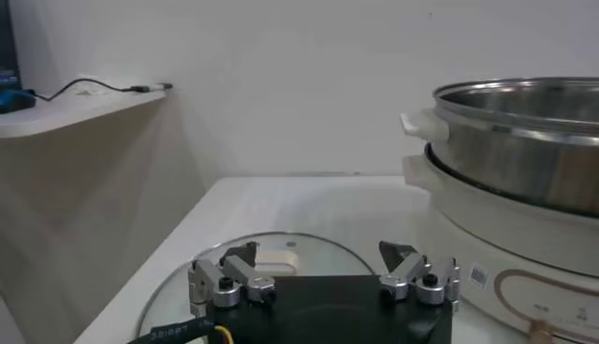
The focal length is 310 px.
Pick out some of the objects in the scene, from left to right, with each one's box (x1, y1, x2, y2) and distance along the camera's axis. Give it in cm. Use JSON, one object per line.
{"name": "glass pot lid", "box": [136, 232, 374, 337], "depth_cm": 40.2}
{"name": "stainless steel steamer pot", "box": [402, 78, 599, 217], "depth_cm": 23.7}
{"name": "white electric cooker", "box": [403, 150, 599, 343], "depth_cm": 27.6}

